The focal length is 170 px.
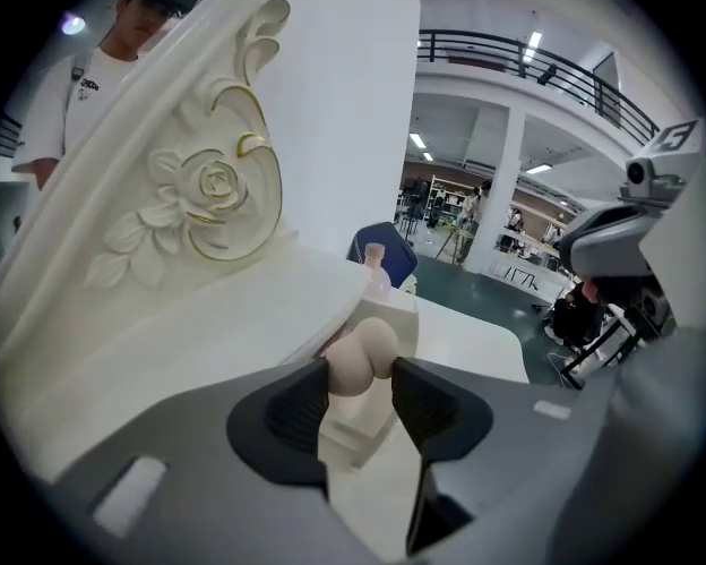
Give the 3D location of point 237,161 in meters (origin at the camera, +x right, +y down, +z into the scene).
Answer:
(-0.114, -0.117, 0.126)

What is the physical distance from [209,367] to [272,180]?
0.19 m

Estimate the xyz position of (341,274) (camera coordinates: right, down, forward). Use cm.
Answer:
(-1.4, -0.9, 20.3)

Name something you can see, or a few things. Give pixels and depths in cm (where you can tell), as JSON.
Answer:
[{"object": "beige sponge", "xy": [358, 350], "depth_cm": 9.0}, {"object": "open drawer", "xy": [353, 433]}]

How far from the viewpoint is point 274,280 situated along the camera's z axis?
176 mm

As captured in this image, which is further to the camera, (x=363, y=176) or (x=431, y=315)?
(x=363, y=176)

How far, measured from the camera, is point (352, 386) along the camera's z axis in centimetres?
8.6

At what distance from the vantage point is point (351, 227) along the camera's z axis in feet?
1.53

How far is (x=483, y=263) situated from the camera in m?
2.08

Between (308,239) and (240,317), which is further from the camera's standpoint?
(308,239)

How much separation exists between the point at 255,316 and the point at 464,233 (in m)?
3.03

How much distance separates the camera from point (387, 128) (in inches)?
16.41

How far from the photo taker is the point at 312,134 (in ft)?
0.75

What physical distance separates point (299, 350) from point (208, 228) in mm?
137

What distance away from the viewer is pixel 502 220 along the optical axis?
64.65 inches

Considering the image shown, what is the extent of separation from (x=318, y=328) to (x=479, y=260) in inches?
106.30

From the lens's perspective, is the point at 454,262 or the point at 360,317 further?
the point at 454,262

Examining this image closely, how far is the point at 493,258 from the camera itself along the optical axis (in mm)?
2051
